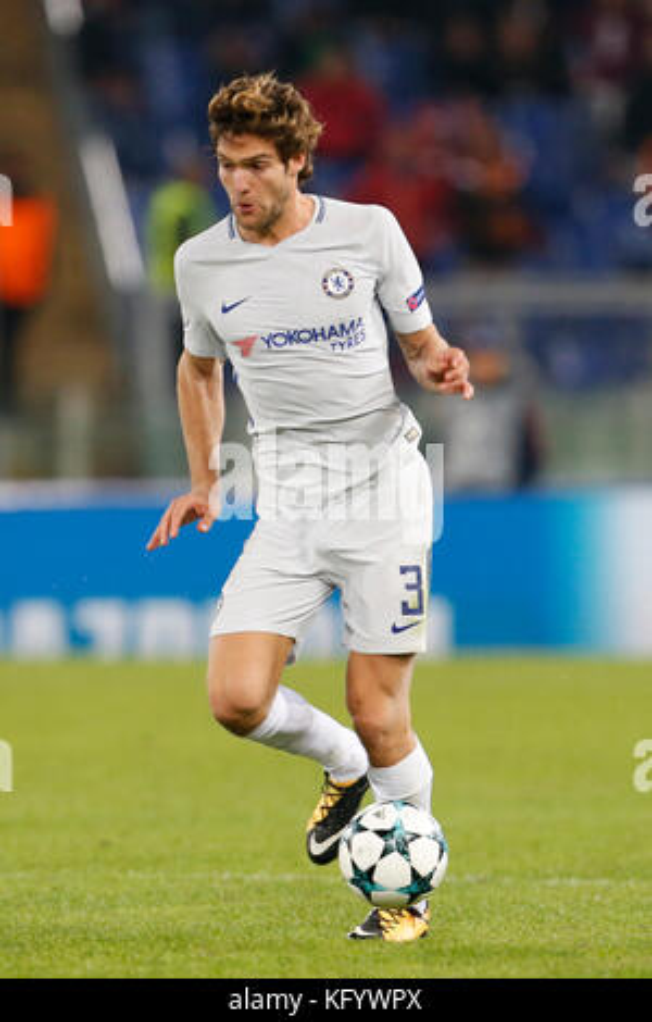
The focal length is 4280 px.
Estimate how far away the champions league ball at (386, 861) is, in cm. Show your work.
Edges: (338, 855), (448, 855)
Actual size: about 29.7 cm
Apparent size = 448 - 338 = 110 px
Depth = focal length * actual size / apparent size = 4280 * 29.7 / 110 = 1155.6 cm
